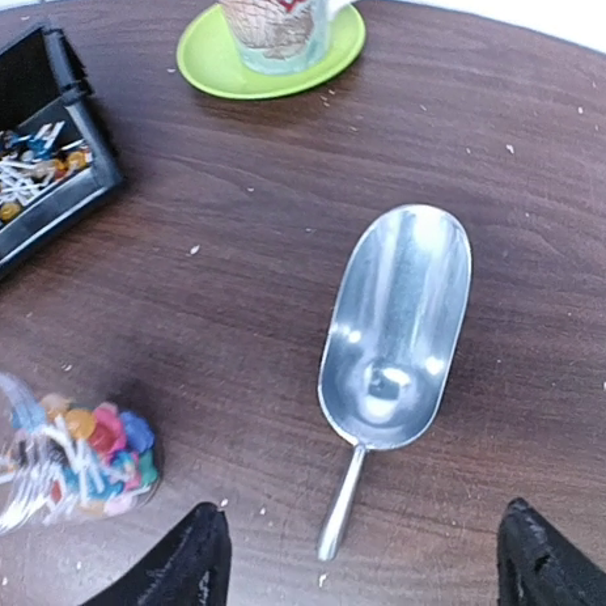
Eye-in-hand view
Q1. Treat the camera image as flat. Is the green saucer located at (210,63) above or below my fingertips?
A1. above

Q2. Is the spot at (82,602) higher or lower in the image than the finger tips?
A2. lower

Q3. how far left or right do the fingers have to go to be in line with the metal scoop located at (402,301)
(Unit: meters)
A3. right: 0.020 meters

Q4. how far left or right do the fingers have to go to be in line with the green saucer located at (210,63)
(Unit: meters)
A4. left: 0.119 meters

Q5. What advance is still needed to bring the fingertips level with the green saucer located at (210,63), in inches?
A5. 11.7 inches

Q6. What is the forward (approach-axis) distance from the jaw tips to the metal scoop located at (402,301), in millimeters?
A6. 120 millimeters

